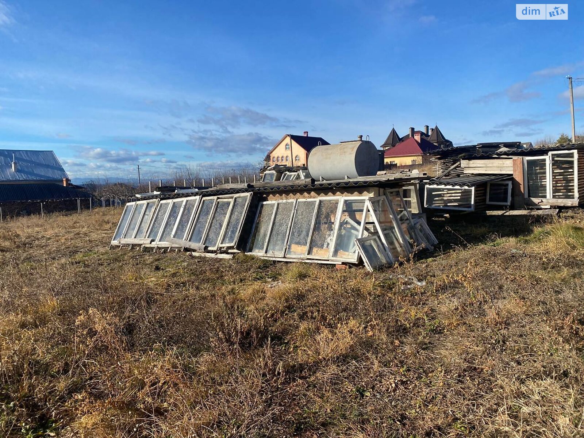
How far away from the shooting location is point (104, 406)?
335cm

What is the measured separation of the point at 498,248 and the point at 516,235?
97.5 inches

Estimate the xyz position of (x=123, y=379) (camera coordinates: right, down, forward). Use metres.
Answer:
(-1.81, 1.72, 3.82)

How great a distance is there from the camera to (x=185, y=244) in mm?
10883

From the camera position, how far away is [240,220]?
33.5 feet

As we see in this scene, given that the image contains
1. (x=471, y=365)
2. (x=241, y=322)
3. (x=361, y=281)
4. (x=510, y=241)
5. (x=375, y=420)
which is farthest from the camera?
(x=510, y=241)

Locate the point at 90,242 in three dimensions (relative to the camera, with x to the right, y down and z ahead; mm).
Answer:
(-7960, 917, 14094)

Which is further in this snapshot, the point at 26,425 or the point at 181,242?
the point at 181,242

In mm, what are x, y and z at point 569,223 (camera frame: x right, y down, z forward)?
(7432, 132, 9555)

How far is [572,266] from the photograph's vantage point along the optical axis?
22.5 ft

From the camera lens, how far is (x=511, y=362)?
3836 millimetres

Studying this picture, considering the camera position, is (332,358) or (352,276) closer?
(332,358)

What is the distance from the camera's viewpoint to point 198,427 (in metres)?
3.11

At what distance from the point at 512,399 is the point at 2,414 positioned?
478 cm

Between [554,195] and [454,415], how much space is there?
1370 cm

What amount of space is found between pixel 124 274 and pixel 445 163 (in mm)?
16171

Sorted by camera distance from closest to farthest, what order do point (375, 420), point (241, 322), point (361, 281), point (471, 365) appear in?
point (375, 420), point (471, 365), point (241, 322), point (361, 281)

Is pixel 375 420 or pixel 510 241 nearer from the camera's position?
pixel 375 420

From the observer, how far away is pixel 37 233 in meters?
17.0

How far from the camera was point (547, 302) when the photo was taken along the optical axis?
5.09 m

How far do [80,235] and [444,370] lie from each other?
652 inches

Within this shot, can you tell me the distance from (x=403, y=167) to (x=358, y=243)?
35.1 meters

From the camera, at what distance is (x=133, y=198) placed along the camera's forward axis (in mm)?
29719
